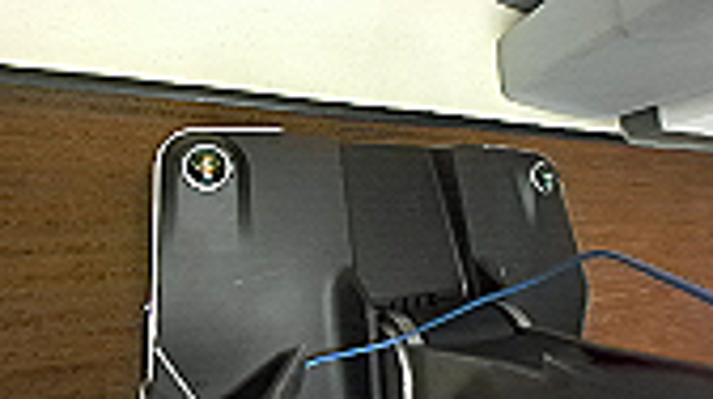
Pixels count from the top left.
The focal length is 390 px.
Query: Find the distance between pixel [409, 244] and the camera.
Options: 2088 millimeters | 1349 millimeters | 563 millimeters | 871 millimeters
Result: 563 millimeters
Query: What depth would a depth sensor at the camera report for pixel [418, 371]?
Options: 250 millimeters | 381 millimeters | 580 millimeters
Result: 381 millimeters
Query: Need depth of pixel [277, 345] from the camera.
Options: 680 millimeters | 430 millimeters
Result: 430 millimeters
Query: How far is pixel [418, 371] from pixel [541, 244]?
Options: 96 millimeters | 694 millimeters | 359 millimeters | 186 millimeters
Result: 359 millimeters
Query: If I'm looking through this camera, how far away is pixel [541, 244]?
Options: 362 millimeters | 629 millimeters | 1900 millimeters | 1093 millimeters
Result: 629 millimeters
